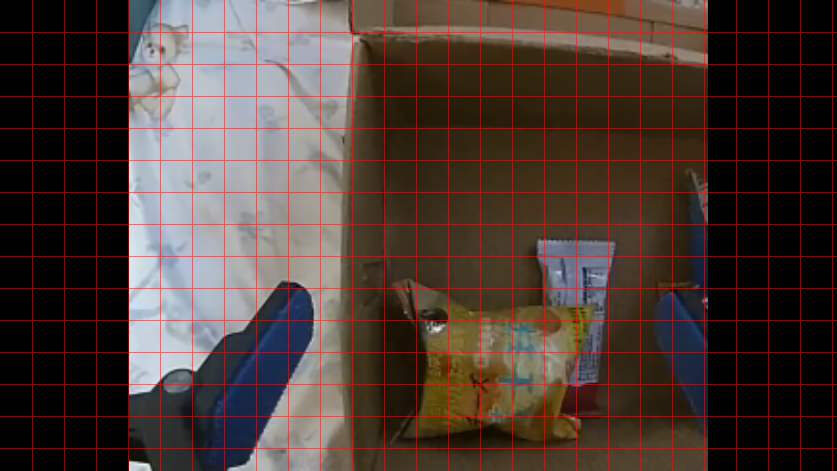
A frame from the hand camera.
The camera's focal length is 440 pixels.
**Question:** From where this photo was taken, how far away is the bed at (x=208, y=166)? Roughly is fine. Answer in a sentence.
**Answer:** I'd estimate 31 cm.

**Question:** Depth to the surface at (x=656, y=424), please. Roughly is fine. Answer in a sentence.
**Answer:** The camera is 21 cm from the surface at (x=656, y=424).

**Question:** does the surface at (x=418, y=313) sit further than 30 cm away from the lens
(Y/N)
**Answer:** N

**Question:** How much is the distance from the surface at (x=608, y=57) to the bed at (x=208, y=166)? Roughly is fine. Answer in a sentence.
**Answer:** I get 29 cm.

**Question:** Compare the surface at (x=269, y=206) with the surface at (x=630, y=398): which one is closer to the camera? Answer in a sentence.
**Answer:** The surface at (x=630, y=398) is in front.

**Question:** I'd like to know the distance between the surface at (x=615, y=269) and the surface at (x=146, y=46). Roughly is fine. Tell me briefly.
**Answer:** Roughly 47 cm in a straight line.

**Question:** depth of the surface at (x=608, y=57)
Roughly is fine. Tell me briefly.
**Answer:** Estimated at 15 cm.

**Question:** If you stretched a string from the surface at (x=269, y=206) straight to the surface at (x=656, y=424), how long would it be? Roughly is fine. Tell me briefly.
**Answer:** Just about 28 cm.

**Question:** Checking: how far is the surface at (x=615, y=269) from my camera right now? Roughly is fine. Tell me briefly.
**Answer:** Estimated at 24 cm.

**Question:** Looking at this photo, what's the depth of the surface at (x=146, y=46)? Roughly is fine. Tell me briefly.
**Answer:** 37 cm, roughly.

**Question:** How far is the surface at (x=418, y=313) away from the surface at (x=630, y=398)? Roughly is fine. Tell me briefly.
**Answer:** Roughly 14 cm in a straight line.

